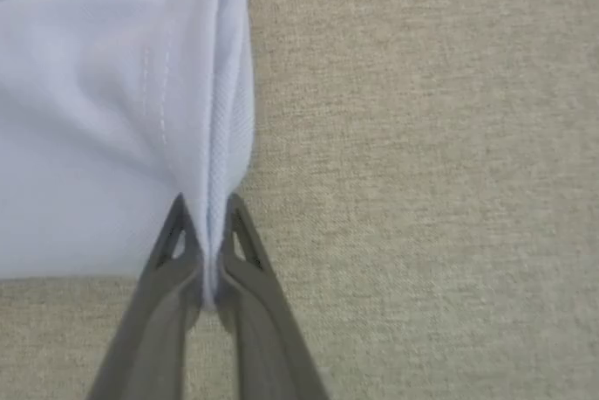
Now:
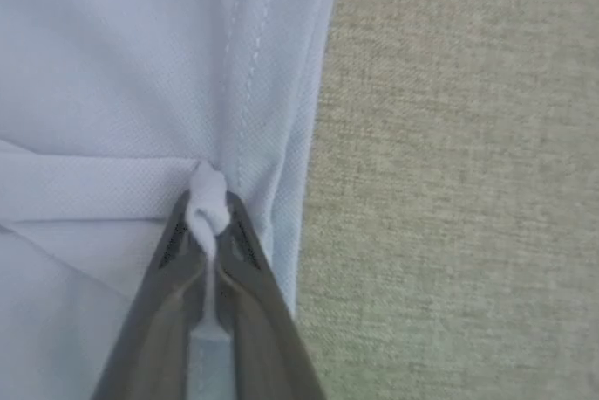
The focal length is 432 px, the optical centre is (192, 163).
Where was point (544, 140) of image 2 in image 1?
[485, 151]
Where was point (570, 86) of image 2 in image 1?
[496, 109]
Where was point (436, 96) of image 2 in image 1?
[396, 139]
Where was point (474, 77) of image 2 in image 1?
[421, 120]
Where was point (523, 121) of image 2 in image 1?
[466, 142]
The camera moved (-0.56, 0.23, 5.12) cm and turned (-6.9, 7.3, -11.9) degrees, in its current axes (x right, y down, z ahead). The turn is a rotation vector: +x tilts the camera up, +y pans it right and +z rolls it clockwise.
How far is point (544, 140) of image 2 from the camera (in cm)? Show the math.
Match in image 1: (485, 151)
Lens distortion: small
With the camera's turn undone = (485, 151) rotated by (6.9, -7.3, 11.9) degrees = (413, 153)
Shift in x = 413 - 544 = -131 px
Pixels from centre = 413 - 192 = 221 px
Depth = (focal length × move right - pixels from centre × move ahead) / shift = (432 × (-0.56) - 221 × 5.12) / (-131) = (-241.92 - 1131.52) / (-131) = -1373.44 / (-131) = 10.5 cm
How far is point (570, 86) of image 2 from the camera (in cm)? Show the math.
Match in image 1: (496, 109)
Lens distortion: too large to triangulate
Depth by eye ≈ 10.4 cm
